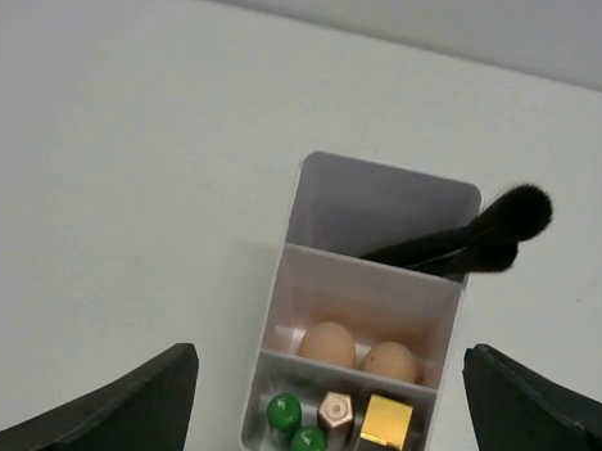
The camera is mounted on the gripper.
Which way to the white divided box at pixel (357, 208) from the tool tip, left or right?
Right.
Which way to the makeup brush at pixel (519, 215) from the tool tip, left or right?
Right.
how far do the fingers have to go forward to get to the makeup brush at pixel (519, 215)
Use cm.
Roughly 8.1 centimeters.
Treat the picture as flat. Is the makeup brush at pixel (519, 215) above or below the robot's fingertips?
Above.
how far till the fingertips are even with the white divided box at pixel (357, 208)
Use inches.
Roughly 5.5 inches.
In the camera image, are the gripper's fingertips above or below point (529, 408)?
Above.
